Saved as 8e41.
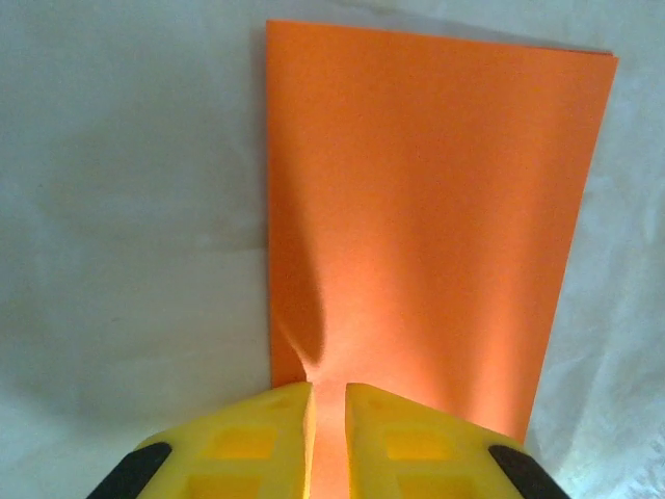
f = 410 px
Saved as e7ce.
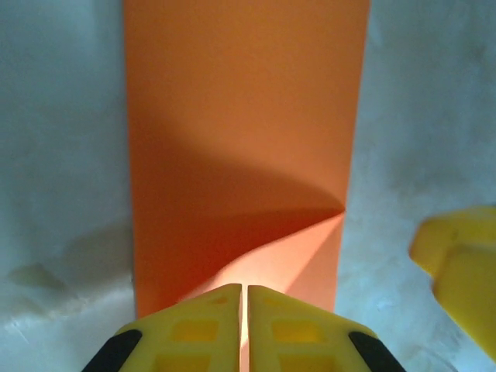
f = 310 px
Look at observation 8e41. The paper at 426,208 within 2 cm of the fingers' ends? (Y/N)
N
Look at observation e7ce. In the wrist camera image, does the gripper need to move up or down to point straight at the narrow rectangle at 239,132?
up
